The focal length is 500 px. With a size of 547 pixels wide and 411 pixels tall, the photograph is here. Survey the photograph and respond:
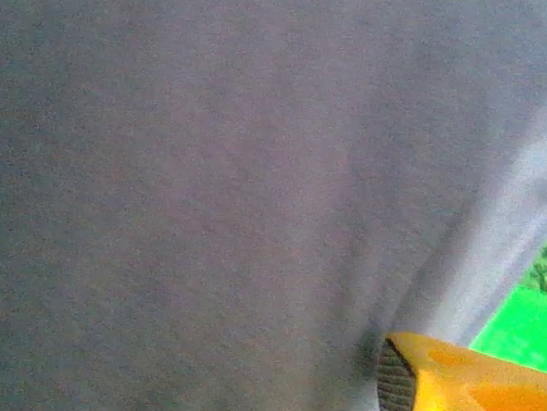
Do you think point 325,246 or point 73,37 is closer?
point 73,37

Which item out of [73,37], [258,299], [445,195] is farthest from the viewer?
[445,195]

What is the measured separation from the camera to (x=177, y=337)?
8.0 cm

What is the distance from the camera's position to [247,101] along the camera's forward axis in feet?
0.275

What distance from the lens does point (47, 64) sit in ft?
0.211

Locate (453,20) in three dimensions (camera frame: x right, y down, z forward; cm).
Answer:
(4.2, -4.3, 11.5)

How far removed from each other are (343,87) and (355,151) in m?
0.013

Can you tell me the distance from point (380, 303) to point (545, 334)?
0.299 metres

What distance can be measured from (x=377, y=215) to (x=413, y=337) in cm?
2.7

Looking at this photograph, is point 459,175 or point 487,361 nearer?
point 487,361

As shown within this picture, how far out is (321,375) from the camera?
3.95 inches

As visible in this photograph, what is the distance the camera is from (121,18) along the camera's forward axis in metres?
0.069

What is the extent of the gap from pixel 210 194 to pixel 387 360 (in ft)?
0.150

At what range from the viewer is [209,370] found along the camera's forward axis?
84mm

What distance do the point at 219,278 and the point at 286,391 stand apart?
0.095ft

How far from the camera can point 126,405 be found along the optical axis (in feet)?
0.254

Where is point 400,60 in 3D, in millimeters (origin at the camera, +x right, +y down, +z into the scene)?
(28, -32, 108)

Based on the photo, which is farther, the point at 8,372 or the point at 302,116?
the point at 302,116

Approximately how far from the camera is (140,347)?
7.6cm

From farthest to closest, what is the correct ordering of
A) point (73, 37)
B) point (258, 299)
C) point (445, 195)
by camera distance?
point (445, 195) → point (258, 299) → point (73, 37)

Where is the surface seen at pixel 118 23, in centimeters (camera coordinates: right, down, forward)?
(-2.2, -2.6, 6.9)

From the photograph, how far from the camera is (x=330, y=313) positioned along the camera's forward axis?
0.099 meters

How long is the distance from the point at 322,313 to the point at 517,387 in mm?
34
